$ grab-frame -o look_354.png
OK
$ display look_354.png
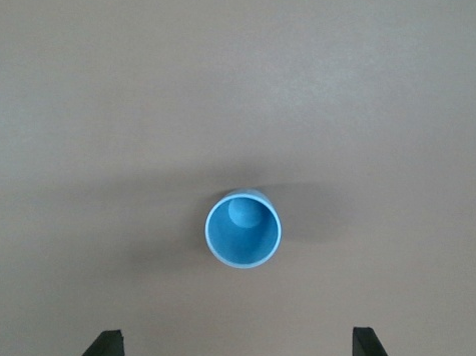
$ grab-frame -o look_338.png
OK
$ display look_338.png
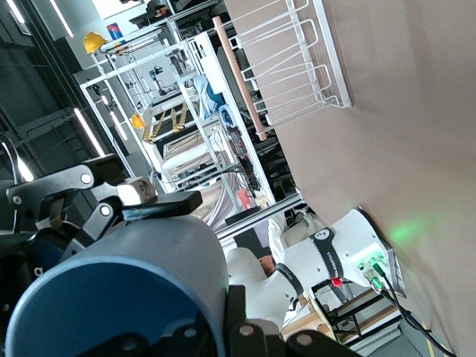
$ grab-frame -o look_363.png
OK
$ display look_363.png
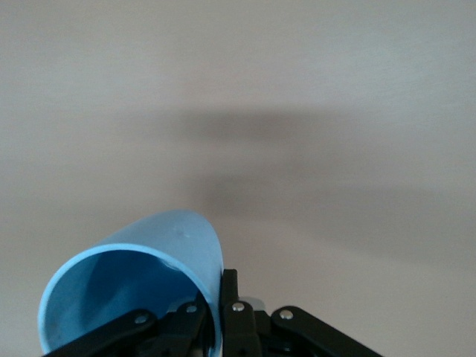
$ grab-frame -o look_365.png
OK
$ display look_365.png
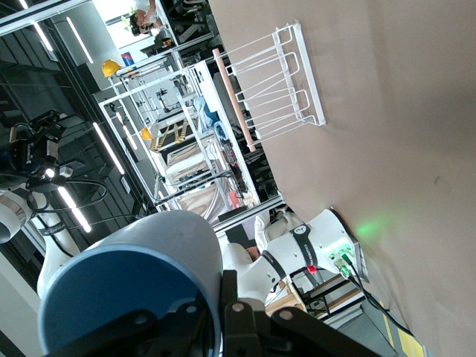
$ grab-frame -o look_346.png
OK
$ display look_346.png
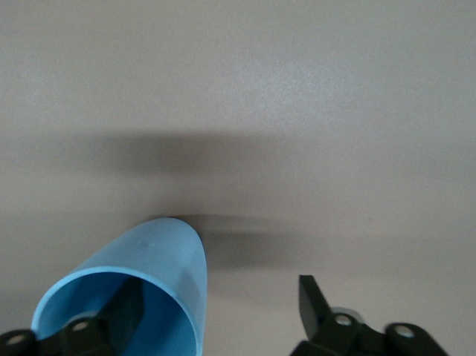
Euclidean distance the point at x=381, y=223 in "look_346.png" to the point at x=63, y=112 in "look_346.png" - 25 centimeters
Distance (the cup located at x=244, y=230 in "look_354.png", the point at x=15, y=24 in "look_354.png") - 37 centimeters
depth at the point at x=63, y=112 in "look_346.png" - 20 centimeters
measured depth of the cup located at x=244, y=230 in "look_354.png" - 49 centimeters
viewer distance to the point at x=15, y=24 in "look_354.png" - 48 centimeters
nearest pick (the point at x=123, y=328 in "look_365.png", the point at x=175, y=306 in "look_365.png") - The point at x=123, y=328 in "look_365.png"
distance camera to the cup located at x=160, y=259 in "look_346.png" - 15 centimeters
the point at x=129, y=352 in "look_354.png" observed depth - 53 centimeters
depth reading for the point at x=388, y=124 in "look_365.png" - 47 centimeters
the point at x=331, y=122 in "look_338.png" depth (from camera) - 83 centimeters
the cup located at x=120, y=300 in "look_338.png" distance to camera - 18 centimeters
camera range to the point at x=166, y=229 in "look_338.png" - 17 centimeters
